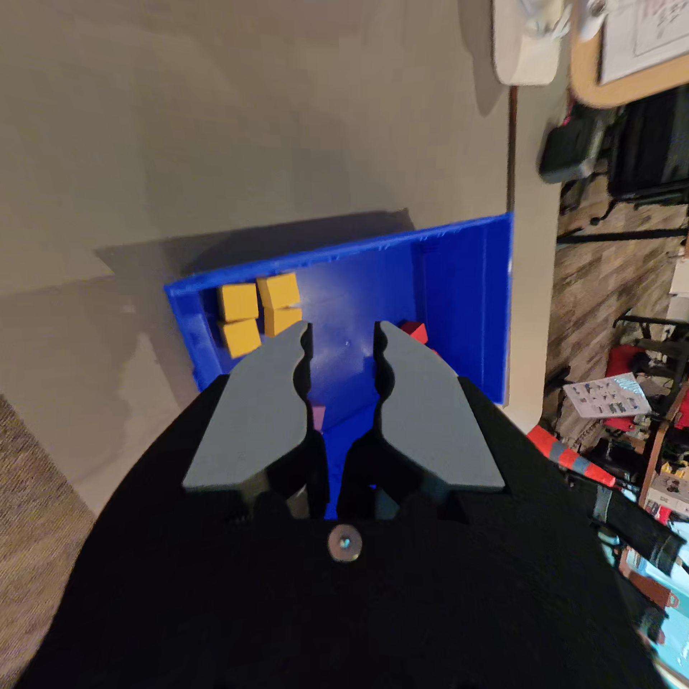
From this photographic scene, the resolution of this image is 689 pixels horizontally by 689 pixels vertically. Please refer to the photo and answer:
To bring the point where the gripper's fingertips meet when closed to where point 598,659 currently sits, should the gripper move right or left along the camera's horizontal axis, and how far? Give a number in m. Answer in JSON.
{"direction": "right", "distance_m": 0.034}

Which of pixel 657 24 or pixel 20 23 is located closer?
pixel 20 23

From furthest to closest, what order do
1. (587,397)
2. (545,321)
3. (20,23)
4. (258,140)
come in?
(587,397)
(545,321)
(258,140)
(20,23)

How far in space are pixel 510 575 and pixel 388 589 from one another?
2.0 cm

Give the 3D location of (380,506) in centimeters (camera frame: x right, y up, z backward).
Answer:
(2.1, -9.5, -16.9)

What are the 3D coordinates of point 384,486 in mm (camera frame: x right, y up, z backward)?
(11, -37, -76)

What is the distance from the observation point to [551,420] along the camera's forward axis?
113.34 inches

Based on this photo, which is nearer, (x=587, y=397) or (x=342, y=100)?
(x=342, y=100)

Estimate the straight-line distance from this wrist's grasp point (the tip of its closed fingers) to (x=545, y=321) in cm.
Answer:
62.9

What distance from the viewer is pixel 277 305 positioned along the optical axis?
0.781 feet

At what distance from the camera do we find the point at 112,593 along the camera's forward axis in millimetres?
47

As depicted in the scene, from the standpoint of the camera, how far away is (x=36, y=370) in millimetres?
183

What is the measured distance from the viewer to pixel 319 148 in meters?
0.26

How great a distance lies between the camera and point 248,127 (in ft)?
0.73

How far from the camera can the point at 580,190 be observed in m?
2.00

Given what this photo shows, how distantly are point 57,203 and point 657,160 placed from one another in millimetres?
2263

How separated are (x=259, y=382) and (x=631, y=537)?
10.295 feet

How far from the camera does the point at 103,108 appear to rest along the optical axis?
0.18 m

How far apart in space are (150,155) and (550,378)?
317.1cm

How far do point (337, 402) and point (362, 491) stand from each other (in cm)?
14.5

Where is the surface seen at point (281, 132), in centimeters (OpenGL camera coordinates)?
(-5.1, 17.4, -23.6)

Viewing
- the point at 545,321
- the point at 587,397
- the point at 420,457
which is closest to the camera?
the point at 420,457

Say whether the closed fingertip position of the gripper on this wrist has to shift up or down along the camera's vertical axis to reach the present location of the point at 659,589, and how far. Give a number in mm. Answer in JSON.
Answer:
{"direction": "down", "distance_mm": 2252}

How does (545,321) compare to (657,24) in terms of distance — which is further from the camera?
(545,321)

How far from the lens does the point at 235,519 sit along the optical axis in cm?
6.2

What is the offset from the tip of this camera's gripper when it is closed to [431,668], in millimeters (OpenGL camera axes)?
(12, -51, 107)

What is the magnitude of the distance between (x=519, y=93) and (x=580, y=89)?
13.1 cm
